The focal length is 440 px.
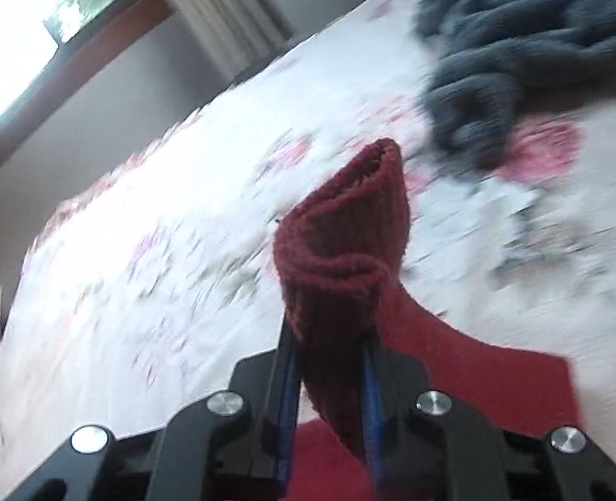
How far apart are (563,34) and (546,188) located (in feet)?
0.727

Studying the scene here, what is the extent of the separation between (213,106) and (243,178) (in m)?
0.480

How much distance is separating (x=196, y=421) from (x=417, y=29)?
35.20 inches

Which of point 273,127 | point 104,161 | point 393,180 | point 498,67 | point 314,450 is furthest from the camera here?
point 104,161

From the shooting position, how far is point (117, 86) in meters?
1.697

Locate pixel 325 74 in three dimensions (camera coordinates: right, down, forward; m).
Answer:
(0.037, -0.398, 0.941)

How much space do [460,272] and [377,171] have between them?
33.8 centimetres

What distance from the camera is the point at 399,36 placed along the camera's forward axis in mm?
853

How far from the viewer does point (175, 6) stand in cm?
141.3

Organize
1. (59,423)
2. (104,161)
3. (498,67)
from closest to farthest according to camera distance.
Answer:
(498,67) → (59,423) → (104,161)

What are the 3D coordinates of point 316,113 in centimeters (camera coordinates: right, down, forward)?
(1.7, -27.1, 84.5)

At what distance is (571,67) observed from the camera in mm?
432

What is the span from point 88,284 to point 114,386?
384 millimetres

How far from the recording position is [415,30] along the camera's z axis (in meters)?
0.801

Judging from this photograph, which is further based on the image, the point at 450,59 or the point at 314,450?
the point at 450,59

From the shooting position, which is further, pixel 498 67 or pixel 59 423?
pixel 59 423

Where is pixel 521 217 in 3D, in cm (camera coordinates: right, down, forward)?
(21.9, -3.1, 41.4)

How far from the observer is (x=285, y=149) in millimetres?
834

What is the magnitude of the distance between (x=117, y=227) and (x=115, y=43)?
3.297 feet

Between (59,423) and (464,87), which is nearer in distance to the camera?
(464,87)

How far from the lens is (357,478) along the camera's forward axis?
0.344 m

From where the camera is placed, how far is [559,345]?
314mm

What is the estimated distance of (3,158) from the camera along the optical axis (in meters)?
1.783
